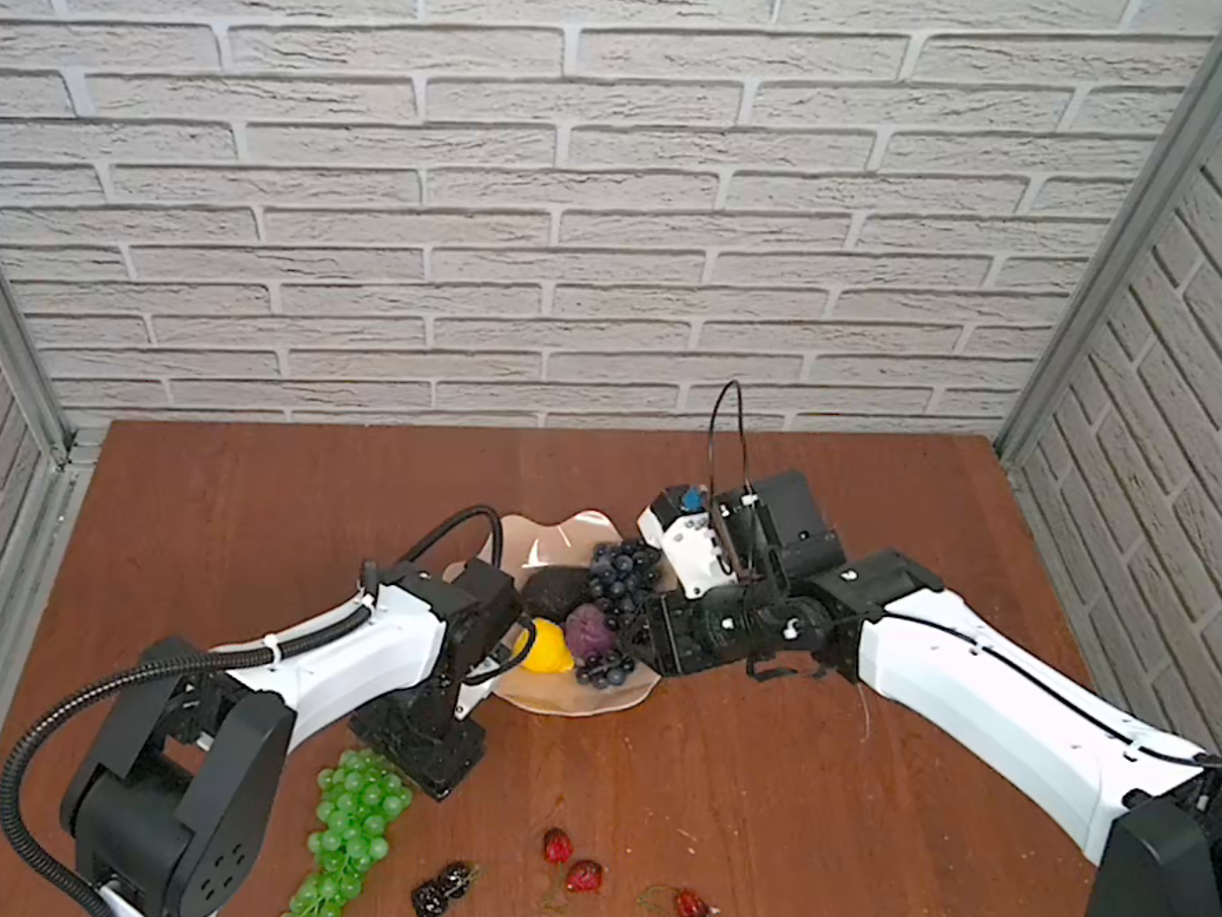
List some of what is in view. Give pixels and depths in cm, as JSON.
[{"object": "purple fake fig", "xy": [588, 630], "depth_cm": 100.1}, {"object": "black fake berry pair", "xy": [430, 898], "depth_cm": 86.0}]
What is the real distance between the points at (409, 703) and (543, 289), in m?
0.549
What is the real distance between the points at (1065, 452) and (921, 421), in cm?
16.5
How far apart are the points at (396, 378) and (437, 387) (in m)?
0.052
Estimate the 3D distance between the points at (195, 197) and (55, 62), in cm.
16.9
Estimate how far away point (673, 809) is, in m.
0.942
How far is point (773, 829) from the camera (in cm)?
93.1
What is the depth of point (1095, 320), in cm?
111.0
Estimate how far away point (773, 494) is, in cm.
68.7
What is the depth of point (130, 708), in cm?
53.4
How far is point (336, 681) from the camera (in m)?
0.596
